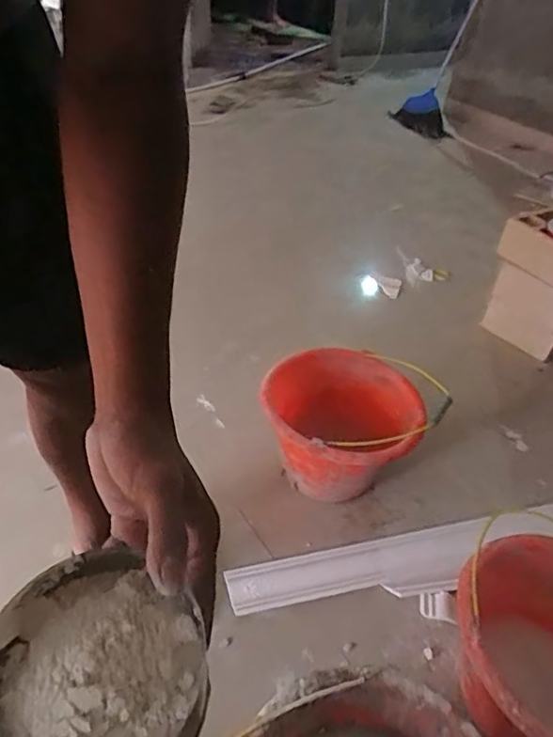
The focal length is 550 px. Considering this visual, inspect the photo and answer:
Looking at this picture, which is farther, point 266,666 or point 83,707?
point 266,666

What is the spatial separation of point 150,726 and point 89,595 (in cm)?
7.1

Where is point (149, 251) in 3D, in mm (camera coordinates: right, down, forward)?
(-86, -79, 372)

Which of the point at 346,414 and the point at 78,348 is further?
the point at 346,414

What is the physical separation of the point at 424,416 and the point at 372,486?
0.21m

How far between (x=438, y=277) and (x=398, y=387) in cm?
83.6

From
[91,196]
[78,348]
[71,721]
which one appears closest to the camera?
[71,721]

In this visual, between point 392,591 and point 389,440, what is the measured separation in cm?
25.5

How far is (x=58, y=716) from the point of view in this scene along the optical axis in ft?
0.79

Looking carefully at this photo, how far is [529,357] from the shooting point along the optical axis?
5.074ft

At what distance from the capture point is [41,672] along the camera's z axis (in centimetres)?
25.3

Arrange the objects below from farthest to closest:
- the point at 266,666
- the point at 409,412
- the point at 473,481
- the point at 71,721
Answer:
the point at 473,481
the point at 409,412
the point at 266,666
the point at 71,721

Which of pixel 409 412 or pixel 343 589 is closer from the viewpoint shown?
pixel 343 589

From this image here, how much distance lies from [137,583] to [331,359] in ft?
2.90

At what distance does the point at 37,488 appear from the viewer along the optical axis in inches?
48.19

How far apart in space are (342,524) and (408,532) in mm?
126

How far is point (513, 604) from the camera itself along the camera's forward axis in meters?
0.91

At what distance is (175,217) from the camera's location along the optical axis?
0.38m

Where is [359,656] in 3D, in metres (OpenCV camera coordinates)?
(0.129, 0.447, 0.851)

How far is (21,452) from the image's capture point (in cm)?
123.7

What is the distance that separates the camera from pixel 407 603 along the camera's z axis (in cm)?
92.1

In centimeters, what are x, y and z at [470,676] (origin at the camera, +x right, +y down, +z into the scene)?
(28.7, 45.5, 81.1)

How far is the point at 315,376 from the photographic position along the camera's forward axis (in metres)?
1.14
